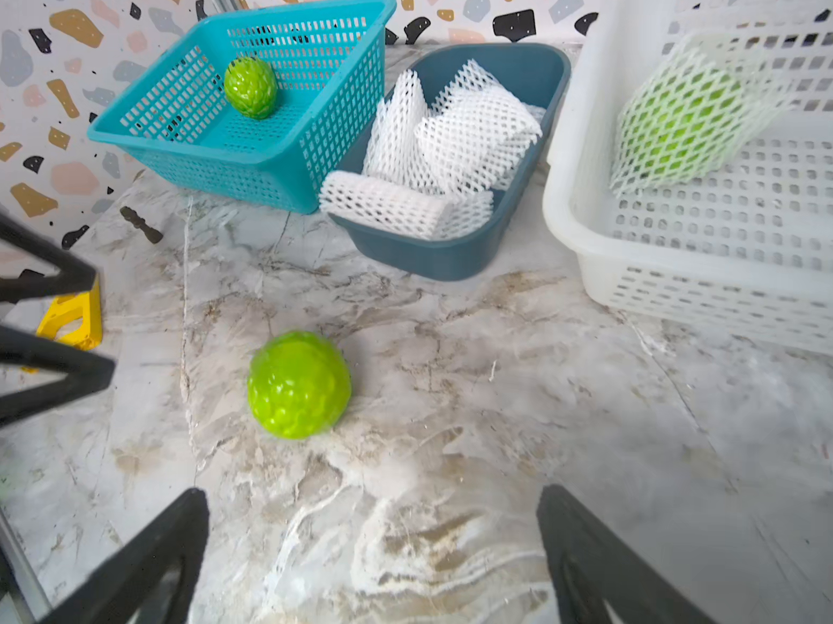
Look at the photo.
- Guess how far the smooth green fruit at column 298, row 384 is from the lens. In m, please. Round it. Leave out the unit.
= 0.24
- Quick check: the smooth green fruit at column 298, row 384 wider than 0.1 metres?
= no
